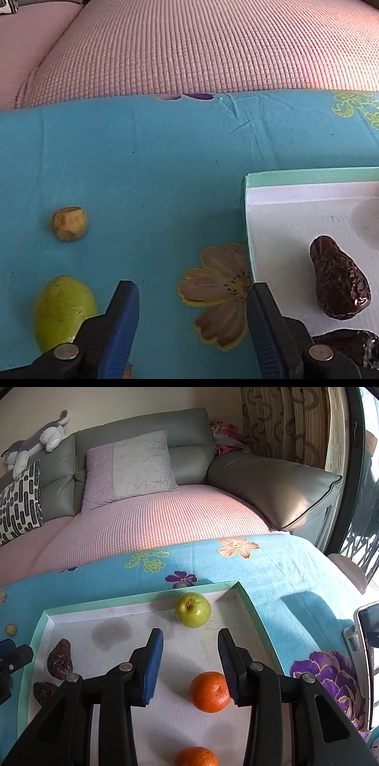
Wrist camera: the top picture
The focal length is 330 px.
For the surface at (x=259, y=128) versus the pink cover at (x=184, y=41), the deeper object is the pink cover at (x=184, y=41).
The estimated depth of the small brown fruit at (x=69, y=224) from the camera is 21.2 centimeters.
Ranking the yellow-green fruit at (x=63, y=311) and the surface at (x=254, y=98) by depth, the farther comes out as the surface at (x=254, y=98).
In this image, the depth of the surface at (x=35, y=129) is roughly 29.9 centimeters.
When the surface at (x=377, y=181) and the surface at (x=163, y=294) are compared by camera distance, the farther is the surface at (x=377, y=181).
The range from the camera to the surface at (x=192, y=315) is 18.7 centimeters.
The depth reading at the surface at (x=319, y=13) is 48.2 centimeters.
